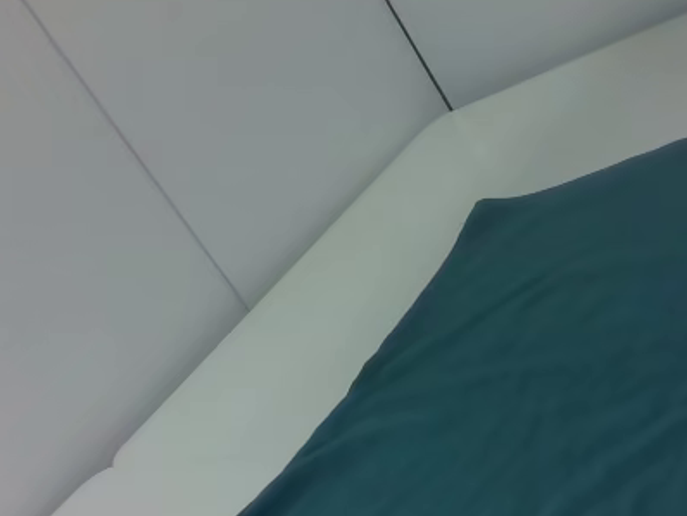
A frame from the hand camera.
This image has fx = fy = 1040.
What's the z-distance of the point at 347,154 from the camera? I need it in centimetres. Reply in plain English.
About 114.3 cm.
Tell me how far it is between the grey panelled wall at 121,99 and the point at 170,156. I need it in centimetres. Reply in plain English.
About 6.8 cm apart.
Judging from the image, how far is the point at 87,275 from the point at 675,294? I need it in centimetres. Reply in plain English.
Approximately 54.7 cm.
Tell me how far into the scene the grey panelled wall at 121,99 sits, measured from the camera. I need it in centimetres. Reply in plain English.
Around 97.2 cm.
